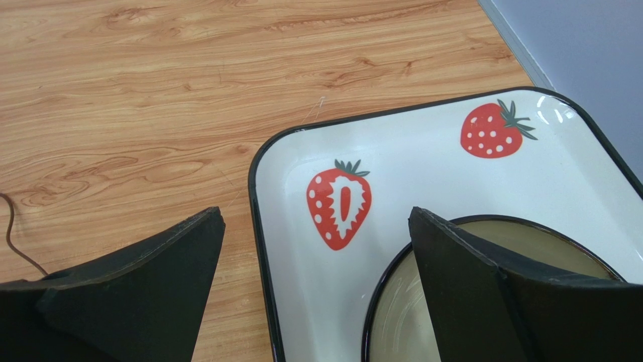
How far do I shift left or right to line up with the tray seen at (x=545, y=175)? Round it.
Right 0.17 m
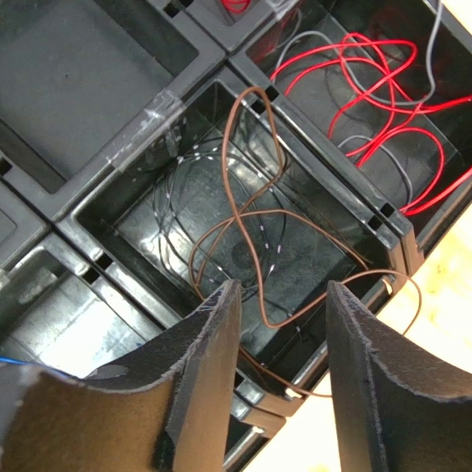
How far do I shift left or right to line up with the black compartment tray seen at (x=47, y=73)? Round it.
Left 0.16 m
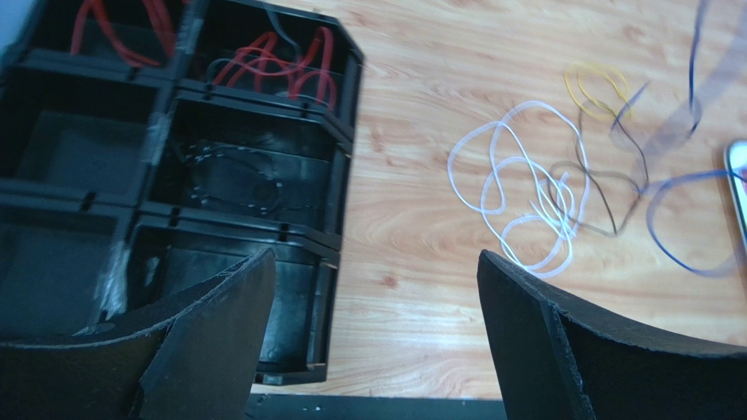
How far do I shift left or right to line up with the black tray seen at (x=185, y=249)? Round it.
Left 0.19 m
